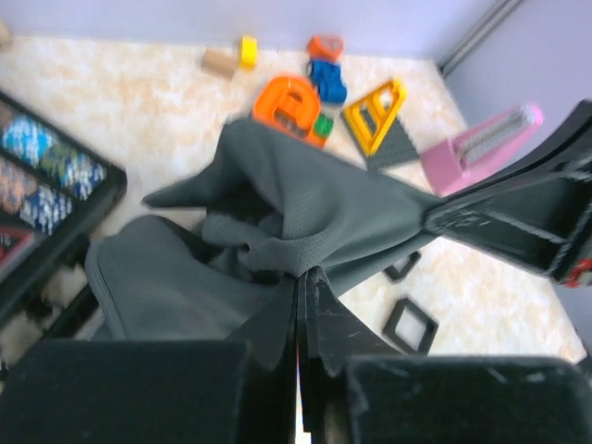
1. Determine whether the spot at (451, 103) or the spot at (258, 93) is closer to the camera.
the spot at (258, 93)
2. Depth of the spot at (55, 165) minus depth of the spot at (502, 254)?
approximately 17.9 cm
3. How far back from the lens is the spot at (265, 113)?
approximately 62.1 cm
